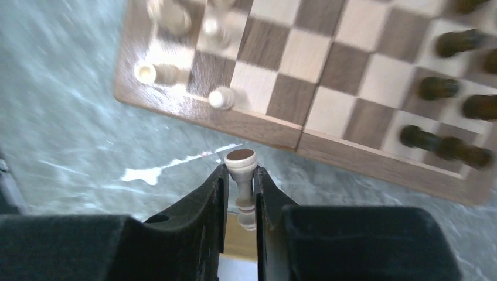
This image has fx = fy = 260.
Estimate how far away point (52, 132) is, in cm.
22.5
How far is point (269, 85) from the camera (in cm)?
17.7
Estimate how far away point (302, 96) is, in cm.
17.7
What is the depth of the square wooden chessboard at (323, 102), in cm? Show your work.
Physical size ≈ 24.0 cm
Edges: (122, 102), (461, 102)
Size in the image = 461 − 122 = 339 px
Depth = focal length × physical size / size in the image = 260 × 24.0 / 339 = 18.4 cm
